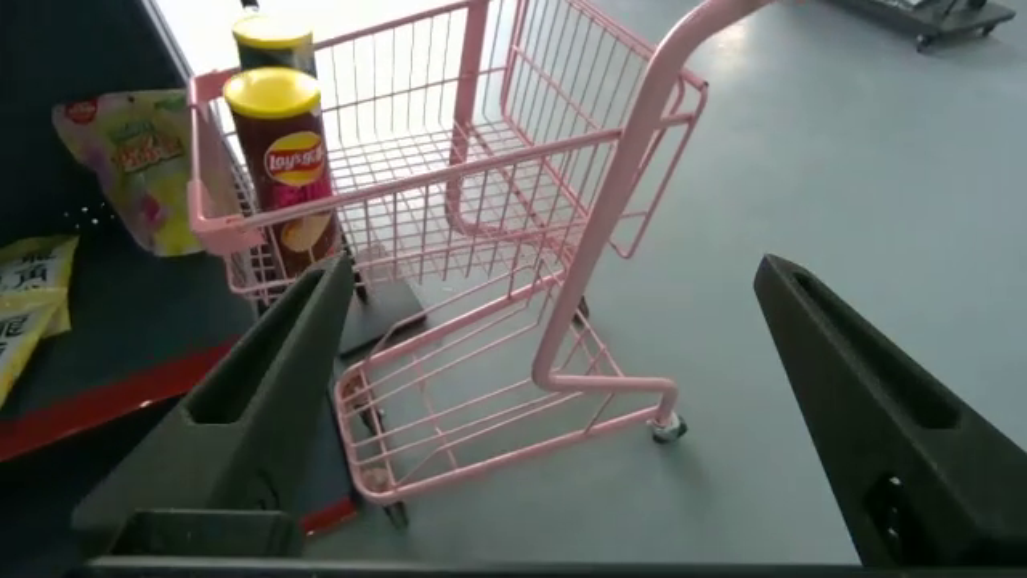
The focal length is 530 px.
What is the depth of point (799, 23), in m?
2.280
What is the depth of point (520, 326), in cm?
122.6
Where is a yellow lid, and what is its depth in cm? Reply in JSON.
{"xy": [273, 93], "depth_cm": 39.2}
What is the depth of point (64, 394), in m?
0.573
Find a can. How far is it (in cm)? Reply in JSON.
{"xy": [273, 37], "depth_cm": 46.5}
